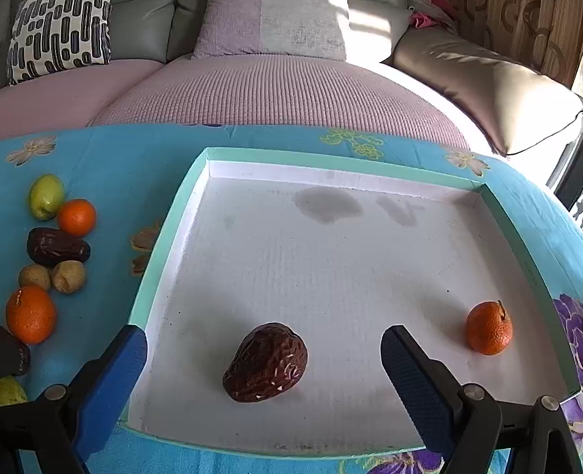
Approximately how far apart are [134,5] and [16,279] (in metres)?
0.962

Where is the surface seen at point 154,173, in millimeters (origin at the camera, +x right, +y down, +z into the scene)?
(-136, -64, 281)

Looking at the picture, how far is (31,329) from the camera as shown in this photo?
0.133 m

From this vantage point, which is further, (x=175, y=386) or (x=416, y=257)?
(x=416, y=257)

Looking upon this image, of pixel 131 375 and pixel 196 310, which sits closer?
pixel 131 375

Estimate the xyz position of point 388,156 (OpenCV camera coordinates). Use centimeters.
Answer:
(11.7, -9.5, 34.6)

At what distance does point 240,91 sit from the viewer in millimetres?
449

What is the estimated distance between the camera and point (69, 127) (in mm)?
413

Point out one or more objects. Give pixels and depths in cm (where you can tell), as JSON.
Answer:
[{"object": "dark wrinkled fruit", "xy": [266, 363], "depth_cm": 13.4}, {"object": "small orange", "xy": [489, 328], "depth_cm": 16.2}, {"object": "teal tray", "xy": [344, 155]}]

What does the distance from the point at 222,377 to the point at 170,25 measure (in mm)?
1017

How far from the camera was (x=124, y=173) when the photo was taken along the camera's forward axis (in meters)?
0.278

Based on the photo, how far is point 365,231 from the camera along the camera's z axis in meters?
0.248

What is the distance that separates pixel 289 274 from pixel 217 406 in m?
0.100

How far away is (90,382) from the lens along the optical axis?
6.5 cm

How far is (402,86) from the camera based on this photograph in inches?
21.82

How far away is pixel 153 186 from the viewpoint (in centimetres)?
26.8

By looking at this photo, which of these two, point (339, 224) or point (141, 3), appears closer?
point (339, 224)

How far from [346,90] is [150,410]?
52.5 centimetres
